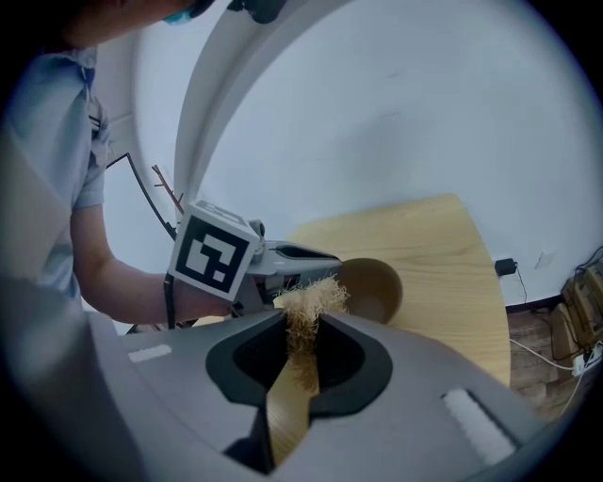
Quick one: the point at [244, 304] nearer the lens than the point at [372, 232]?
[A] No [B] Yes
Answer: B
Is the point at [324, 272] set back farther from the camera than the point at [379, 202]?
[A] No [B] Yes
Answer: A
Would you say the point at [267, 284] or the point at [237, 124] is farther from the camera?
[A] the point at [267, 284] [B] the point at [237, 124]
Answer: B
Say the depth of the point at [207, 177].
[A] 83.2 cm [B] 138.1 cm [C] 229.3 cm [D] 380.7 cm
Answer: A
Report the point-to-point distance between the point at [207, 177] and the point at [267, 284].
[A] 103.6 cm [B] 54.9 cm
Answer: A
